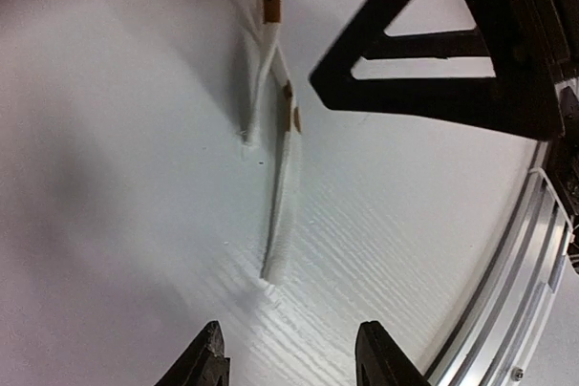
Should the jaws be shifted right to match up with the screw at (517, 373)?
Yes.
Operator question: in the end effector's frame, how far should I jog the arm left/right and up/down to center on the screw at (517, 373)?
Right by 17.1 cm / down by 13.0 cm.
